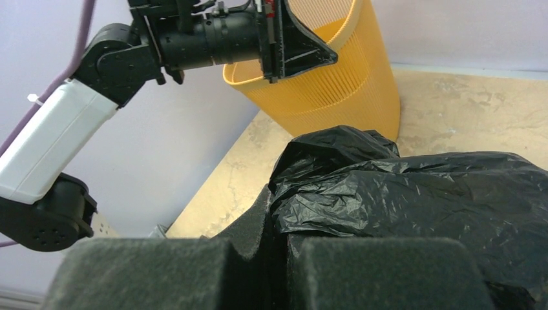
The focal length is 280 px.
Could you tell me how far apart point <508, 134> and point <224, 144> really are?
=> Around 72.4 cm.
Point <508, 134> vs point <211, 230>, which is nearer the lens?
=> Should be point <508, 134>.
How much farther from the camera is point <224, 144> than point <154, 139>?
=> Roughly 14.2 cm farther from the camera.
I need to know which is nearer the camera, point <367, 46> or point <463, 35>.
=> Pretty sure it's point <367, 46>.
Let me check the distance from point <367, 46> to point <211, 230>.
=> They're about 57.4 cm apart.
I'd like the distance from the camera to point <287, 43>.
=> Point <287, 43> sits about 32.6 cm away.
